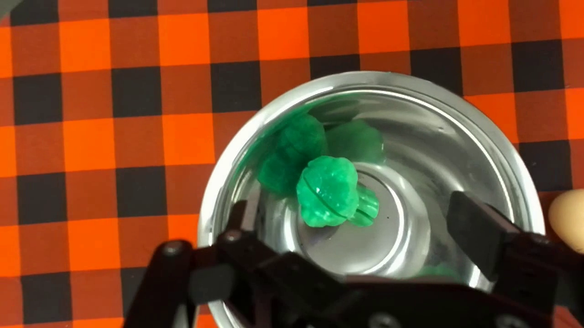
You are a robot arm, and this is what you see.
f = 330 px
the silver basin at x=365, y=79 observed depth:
20 centimetres.
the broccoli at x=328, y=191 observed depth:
21 centimetres.
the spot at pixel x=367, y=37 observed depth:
27 centimetres.
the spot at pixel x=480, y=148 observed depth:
20 centimetres.
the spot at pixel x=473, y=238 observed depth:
14 centimetres.
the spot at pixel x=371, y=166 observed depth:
26 centimetres.
